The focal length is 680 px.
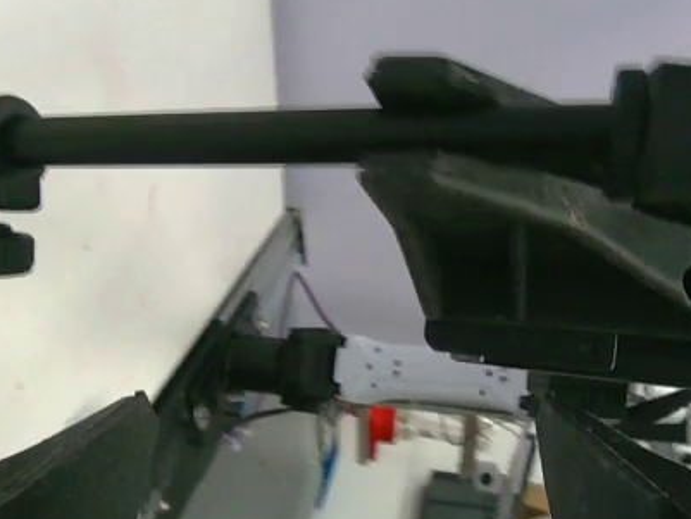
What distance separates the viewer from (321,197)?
37.87 inches

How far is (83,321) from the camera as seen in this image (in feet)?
1.539

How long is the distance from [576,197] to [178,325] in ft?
1.761

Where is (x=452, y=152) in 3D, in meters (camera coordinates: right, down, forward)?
(0.018, -0.017, 0.113)

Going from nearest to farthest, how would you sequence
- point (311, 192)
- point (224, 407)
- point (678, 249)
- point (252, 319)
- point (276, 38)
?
point (678, 249), point (224, 407), point (252, 319), point (276, 38), point (311, 192)

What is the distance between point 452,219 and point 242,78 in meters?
0.645

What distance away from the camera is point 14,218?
0.392 metres

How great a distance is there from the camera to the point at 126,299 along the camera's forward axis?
524 millimetres

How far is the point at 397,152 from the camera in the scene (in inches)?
4.42

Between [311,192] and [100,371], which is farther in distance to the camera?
[311,192]

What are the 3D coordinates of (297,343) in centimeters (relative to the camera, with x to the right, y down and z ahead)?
(-5.0, 8.8, 70.0)

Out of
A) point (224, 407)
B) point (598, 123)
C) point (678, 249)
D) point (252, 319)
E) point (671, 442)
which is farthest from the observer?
point (252, 319)

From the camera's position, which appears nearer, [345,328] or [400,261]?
[400,261]

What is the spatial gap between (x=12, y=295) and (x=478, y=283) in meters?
0.319

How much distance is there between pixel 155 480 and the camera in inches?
23.00

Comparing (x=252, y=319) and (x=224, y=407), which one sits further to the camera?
(x=252, y=319)

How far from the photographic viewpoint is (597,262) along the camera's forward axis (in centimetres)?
15.6

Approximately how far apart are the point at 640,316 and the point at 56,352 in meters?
0.383

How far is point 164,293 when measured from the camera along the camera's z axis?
58.7 cm

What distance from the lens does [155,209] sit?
1.851ft

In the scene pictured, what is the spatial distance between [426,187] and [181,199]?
1.723ft

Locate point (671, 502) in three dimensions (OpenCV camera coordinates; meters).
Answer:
(0.042, 0.031, 0.082)

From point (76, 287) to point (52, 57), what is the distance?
14.3 cm
